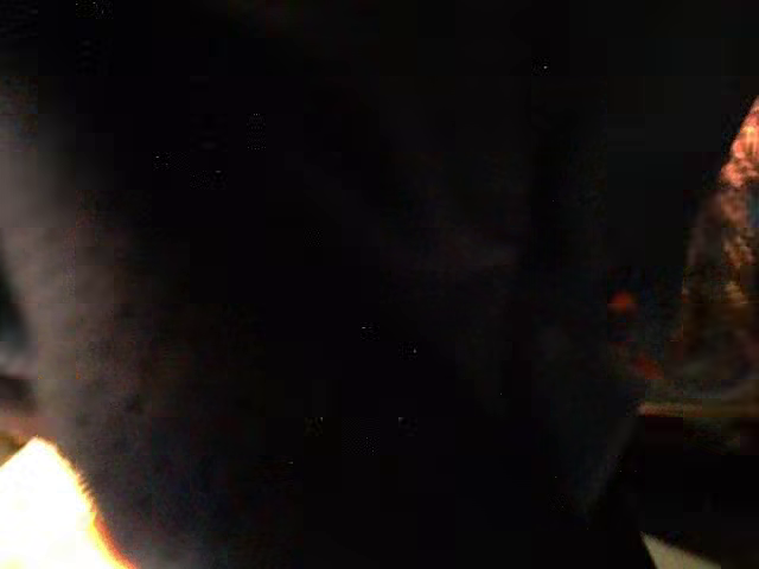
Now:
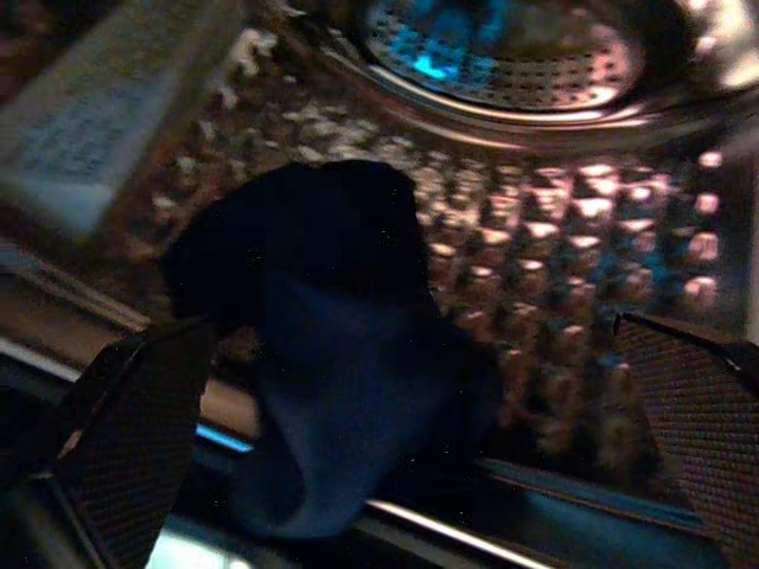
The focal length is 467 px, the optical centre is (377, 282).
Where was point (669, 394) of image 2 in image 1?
on the gripper
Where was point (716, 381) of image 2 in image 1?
on the gripper
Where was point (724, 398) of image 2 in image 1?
on the gripper
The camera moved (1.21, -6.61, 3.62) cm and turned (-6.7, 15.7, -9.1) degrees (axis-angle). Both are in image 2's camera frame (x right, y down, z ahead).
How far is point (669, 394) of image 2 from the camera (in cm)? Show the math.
In image 1: it moves with the camera, so can't triangulate
Estimated depth ≈ 8.4 cm
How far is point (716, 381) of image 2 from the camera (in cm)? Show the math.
In image 1: it moves with the camera, so can't triangulate
Estimated depth ≈ 7.2 cm
